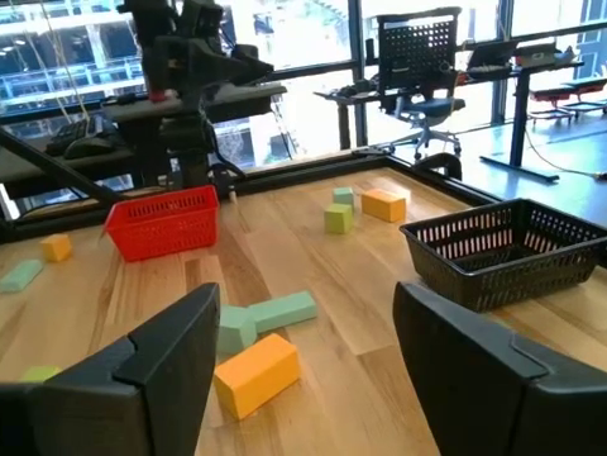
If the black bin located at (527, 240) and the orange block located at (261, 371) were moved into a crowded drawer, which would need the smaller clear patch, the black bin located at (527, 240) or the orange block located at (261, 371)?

the orange block

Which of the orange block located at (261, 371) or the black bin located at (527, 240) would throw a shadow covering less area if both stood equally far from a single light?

the orange block

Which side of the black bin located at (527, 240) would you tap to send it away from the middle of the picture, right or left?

left

